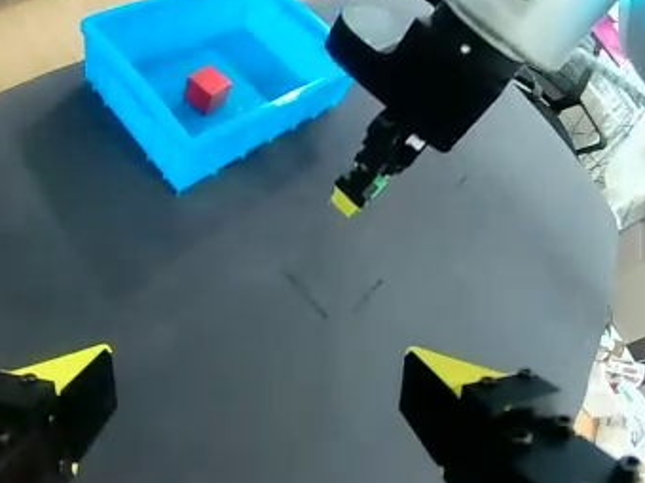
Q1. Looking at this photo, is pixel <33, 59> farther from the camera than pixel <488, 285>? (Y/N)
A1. Y.

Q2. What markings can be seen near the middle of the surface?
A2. Two short dark lines

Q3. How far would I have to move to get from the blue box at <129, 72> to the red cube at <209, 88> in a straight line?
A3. Around 8.4 cm.

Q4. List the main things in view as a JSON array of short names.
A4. ["blue plastic box", "red cube", "robot arm with a black gripper", "gripper jaws with yellow tips", "dark grey table"]

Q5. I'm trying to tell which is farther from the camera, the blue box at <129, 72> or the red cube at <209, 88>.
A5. The red cube.

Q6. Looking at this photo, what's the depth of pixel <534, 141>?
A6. Around 63.1 cm.

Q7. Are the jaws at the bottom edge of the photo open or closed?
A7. The jaws are wide open.

